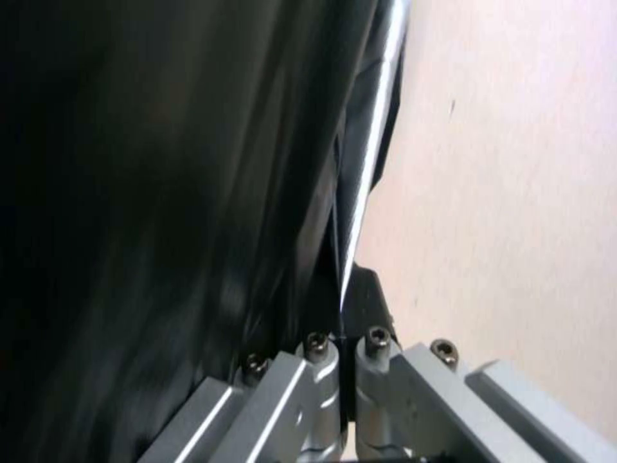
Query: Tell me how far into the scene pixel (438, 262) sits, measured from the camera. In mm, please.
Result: 381
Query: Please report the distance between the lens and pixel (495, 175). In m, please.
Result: 0.341
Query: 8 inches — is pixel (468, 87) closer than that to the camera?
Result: no
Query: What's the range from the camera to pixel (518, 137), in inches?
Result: 12.9
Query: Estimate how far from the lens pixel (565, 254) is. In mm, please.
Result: 333
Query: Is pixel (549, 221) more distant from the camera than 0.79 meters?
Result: no
